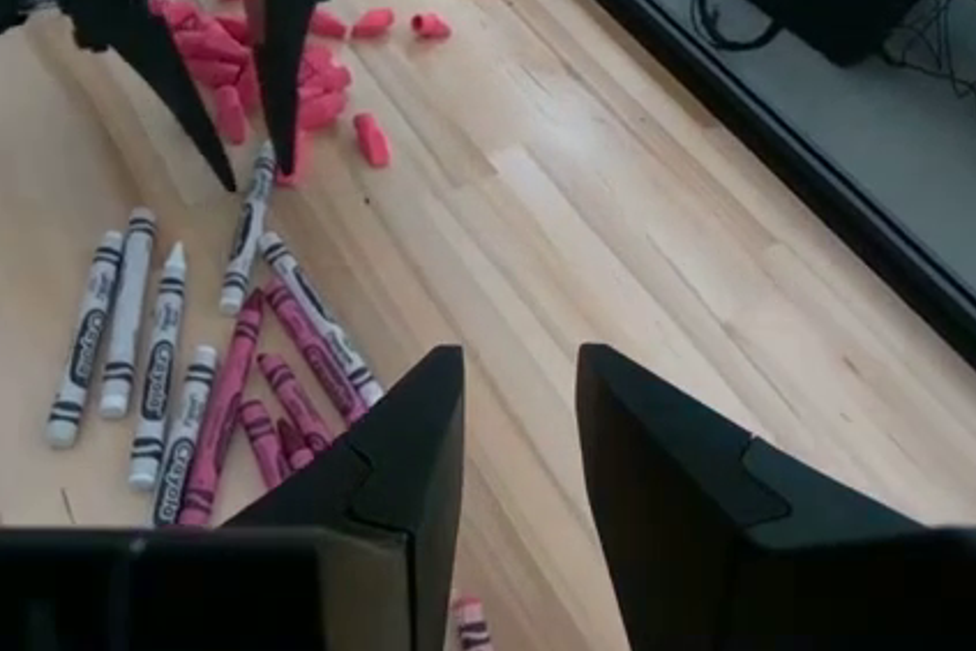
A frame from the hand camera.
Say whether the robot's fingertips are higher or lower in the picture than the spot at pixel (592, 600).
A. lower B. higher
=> B
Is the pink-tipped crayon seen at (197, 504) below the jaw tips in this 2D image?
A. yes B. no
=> A
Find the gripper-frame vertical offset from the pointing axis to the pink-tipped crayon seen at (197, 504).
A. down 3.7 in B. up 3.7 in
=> A
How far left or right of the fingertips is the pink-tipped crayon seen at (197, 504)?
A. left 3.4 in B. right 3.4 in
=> A
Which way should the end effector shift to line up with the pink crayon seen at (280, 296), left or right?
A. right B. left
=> B
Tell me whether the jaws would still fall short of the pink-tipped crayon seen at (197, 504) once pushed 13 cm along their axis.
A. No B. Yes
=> A
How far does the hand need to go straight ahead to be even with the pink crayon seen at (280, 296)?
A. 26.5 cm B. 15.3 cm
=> B
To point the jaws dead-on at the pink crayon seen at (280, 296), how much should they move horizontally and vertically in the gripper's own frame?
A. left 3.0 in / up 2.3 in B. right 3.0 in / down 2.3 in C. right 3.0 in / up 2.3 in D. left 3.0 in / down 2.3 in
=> D
